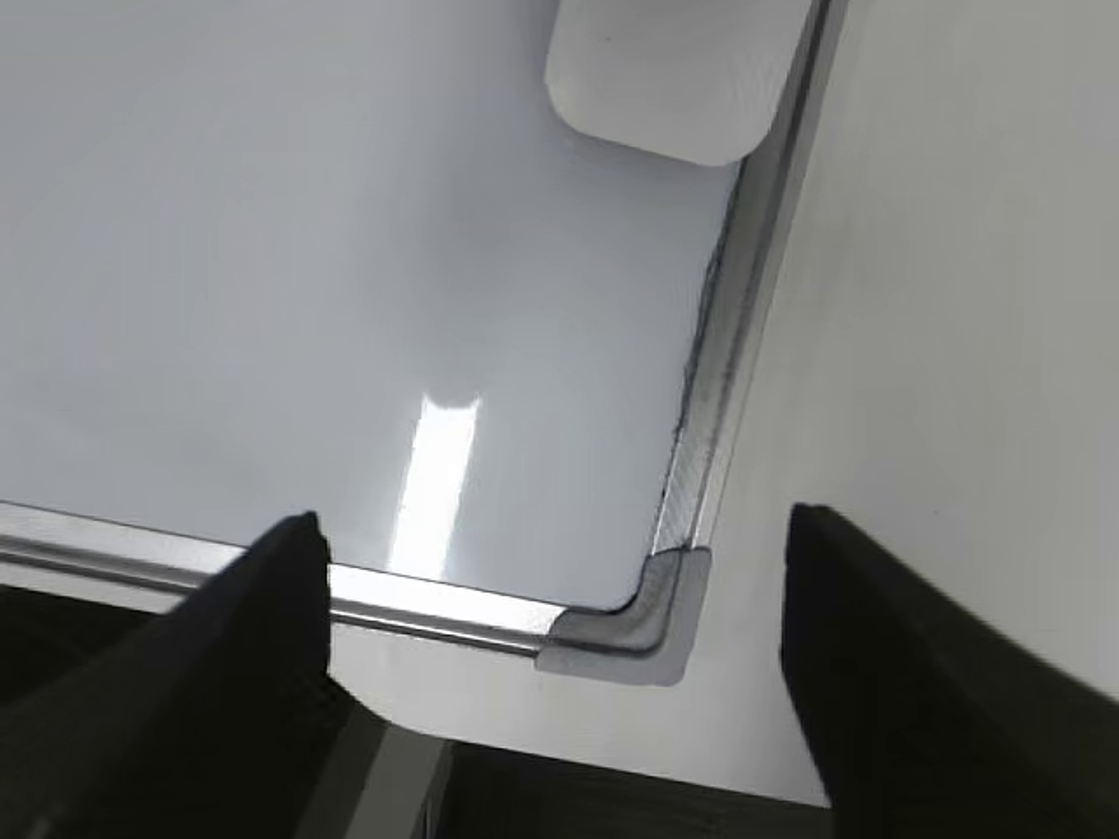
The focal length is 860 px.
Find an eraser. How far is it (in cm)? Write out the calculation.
Location: (672, 79)
Edges: (546, 83), (784, 83)
Span in the image = 784 - 546 = 238 px
Actual span: about 6.5 cm
Depth = focal length * actual span / span in the image = 860 * 6.5 / 238 = 23.5 cm
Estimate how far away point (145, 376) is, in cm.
25.9
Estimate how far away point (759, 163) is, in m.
0.255
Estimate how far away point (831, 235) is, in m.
0.266
